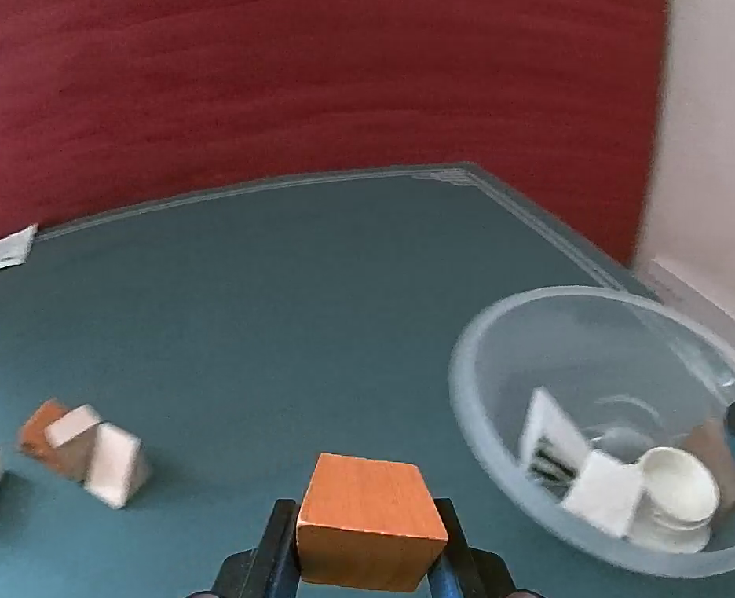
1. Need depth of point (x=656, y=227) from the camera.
92.6 centimeters.
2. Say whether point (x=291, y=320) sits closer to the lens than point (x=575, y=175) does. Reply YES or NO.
YES.
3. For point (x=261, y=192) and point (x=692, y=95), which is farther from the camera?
Point (x=692, y=95).
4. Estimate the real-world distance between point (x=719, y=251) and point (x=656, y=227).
17.1 centimeters.
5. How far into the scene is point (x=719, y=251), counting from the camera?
77.6 centimeters.
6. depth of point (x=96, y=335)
35.1 centimeters.
